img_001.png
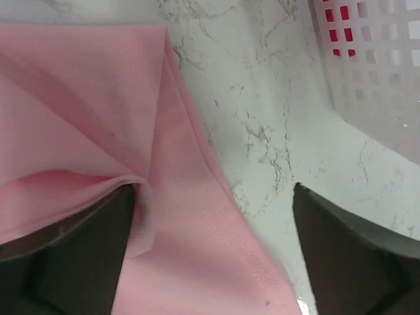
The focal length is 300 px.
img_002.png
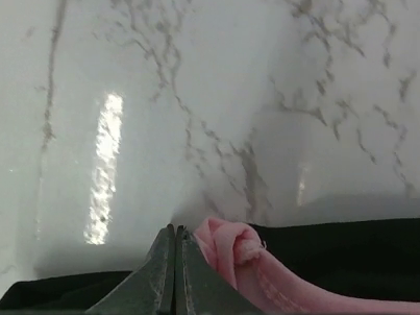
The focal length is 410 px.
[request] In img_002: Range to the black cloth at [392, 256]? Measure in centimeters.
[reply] 13.9
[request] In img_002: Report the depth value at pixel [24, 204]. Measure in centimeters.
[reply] 15.5
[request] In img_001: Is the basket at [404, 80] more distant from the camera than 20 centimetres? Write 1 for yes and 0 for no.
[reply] 0
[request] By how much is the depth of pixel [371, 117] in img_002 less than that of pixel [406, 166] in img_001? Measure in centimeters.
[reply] 10.7
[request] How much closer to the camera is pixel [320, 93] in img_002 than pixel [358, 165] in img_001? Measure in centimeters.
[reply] 8.6
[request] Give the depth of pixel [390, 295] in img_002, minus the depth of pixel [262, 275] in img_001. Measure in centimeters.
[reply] -6.7
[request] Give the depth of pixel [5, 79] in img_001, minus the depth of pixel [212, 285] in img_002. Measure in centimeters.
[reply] 2.9
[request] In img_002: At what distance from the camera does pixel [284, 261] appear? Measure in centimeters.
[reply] 14.1
